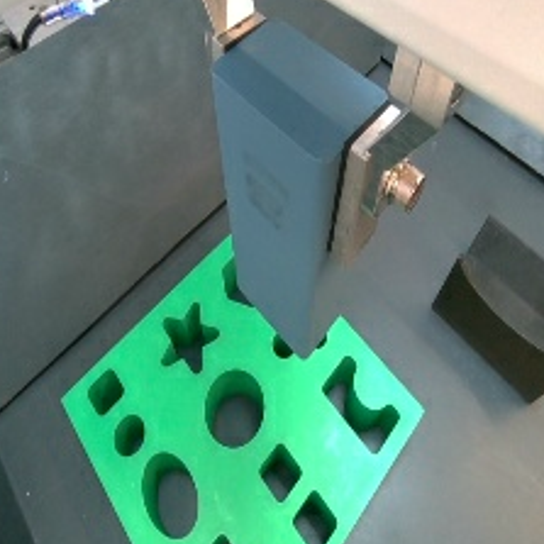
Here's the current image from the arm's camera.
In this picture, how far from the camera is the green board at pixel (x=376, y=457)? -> 0.320 m.
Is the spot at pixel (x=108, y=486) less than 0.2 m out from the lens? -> Nope.
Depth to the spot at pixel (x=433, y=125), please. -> 0.091 m.
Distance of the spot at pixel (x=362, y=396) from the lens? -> 0.341 m.
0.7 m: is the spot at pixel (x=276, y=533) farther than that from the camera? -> Nope.
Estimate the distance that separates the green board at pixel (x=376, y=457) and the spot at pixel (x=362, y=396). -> 0.040 m.
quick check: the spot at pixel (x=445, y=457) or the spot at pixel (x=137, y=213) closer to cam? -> The spot at pixel (x=445, y=457).
